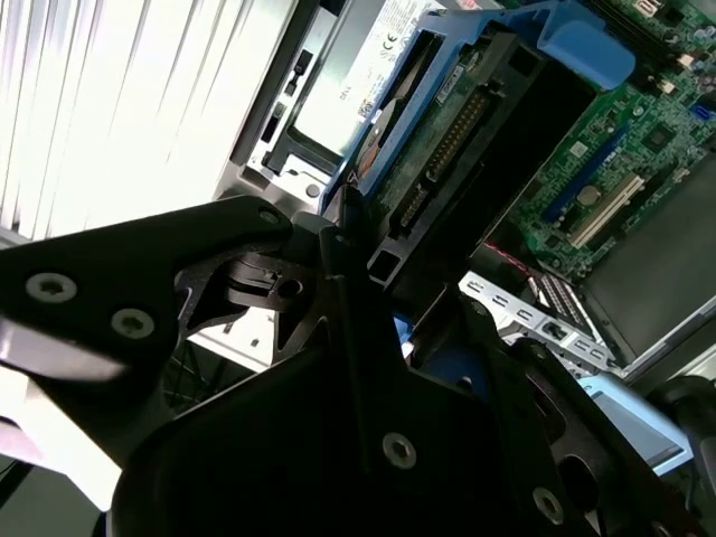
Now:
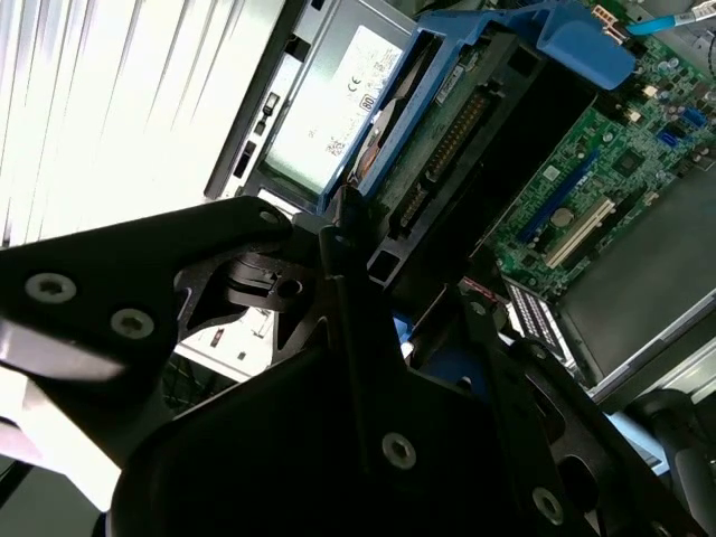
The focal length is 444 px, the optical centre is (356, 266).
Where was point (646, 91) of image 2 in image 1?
[681, 60]
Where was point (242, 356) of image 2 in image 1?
[255, 343]
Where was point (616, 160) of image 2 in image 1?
[646, 135]
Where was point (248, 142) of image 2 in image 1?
[278, 104]
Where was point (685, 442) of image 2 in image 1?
[710, 429]
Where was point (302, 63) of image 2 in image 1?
[337, 17]
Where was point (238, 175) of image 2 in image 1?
[266, 139]
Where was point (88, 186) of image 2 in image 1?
[101, 166]
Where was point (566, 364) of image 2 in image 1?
[595, 343]
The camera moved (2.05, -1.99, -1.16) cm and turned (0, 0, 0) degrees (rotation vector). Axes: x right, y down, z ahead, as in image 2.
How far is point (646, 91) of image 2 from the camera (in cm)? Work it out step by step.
In image 1: (681, 60)
Lens distortion: small
Without the rotation = (681, 60) rotated by (0, 0, 0) degrees = (681, 60)
Disparity in x = 681 - 646 = 35 px
Pixels from centre = 681 - 356 = 325 px
Depth = (focal length × move right - pixels from centre × move ahead) / disparity = (444 × 2.05 - 325 × (-1.16)) / 35 = (910.2 - (-377)) / 35 = 1287.2 / 35 = 36.8 cm
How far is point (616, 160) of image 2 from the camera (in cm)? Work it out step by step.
In image 1: (646, 135)
Lens distortion: small
Without the rotation = (646, 135) rotated by (0, 0, 0) degrees = (646, 135)
Disparity in x = 646 - 616 = 30 px
Pixels from centre = 646 - 356 = 290 px
Depth = (focal length × move right - pixels from centre × move ahead) / disparity = (444 × 2.05 - 290 × (-1.16)) / 30 = (910.2 - (-336.4)) / 30 = 1246.6 / 30 = 41.6 cm
